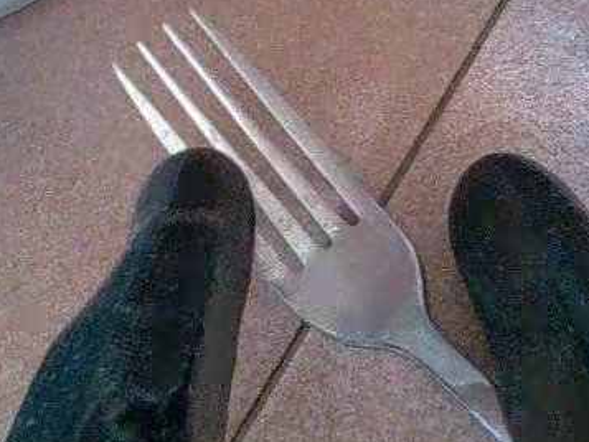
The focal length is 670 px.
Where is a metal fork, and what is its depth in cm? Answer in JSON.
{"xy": [355, 291], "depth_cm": 10.8}
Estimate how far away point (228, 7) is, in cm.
15.5
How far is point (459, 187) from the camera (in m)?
0.107
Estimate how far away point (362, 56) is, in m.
0.136
